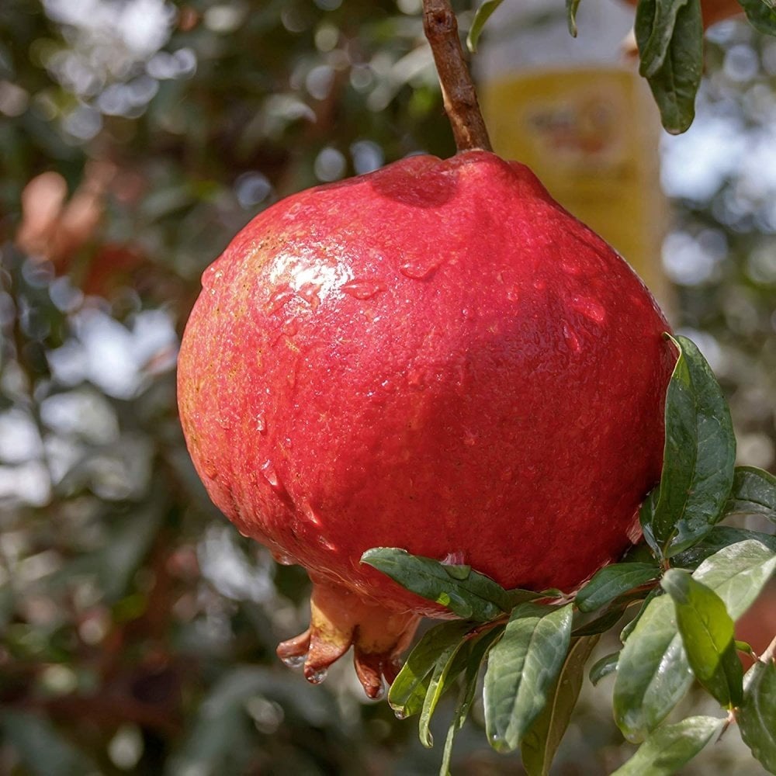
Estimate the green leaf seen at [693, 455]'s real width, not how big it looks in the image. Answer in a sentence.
For the green leaf seen at [693, 455], the width is 0.013 m.

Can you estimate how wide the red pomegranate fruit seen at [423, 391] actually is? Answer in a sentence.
Width-wise, the red pomegranate fruit seen at [423, 391] comes in at 0.089 m.

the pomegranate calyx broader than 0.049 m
No

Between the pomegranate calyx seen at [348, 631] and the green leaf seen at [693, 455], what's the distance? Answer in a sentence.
The distance separating the pomegranate calyx seen at [348, 631] and the green leaf seen at [693, 455] is roughly 0.081 m.

